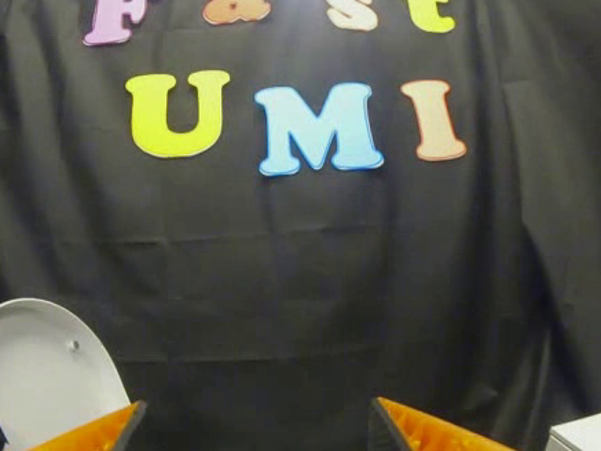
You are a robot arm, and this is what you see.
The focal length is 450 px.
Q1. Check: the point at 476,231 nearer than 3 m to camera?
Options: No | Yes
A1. Yes

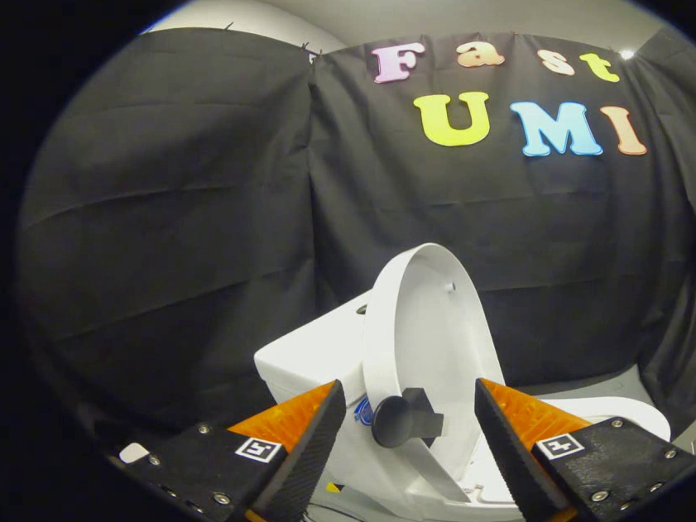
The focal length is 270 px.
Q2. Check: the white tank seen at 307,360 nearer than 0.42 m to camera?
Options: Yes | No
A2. Yes

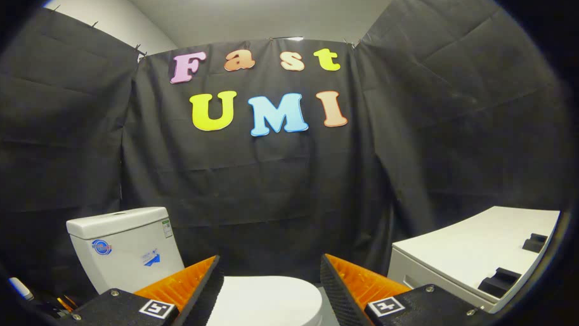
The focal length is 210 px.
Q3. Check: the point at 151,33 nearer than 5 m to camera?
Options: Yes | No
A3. Yes

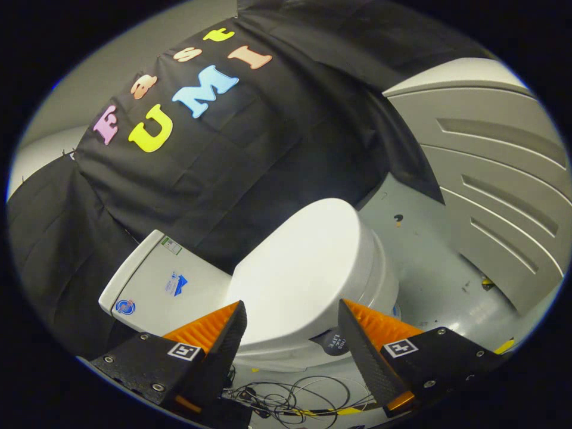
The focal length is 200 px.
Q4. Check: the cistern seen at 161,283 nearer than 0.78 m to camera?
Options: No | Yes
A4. Yes

